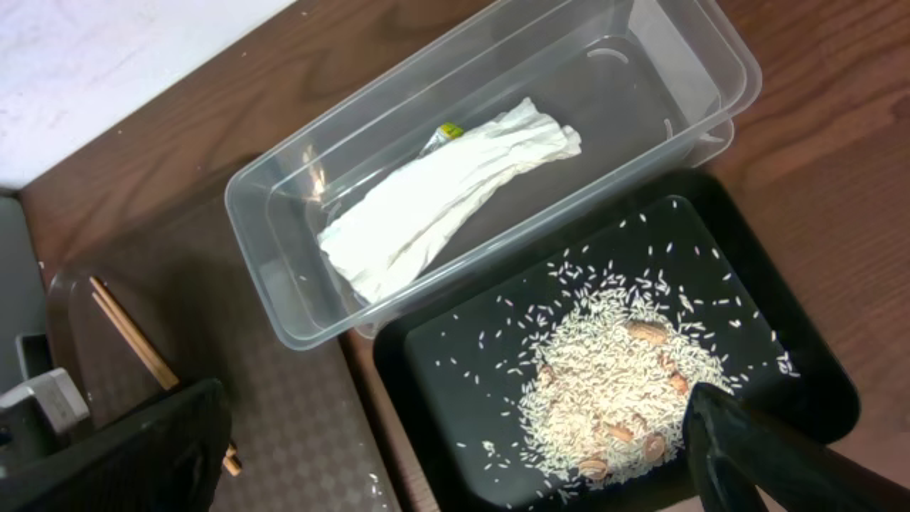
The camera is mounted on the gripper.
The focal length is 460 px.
the white napkin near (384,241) L-R distance from jaws:
52 mm to the left
end effector tip to the black tray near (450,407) distance:
283 mm
remaining stroke from fingertips to the white napkin:
250 mm
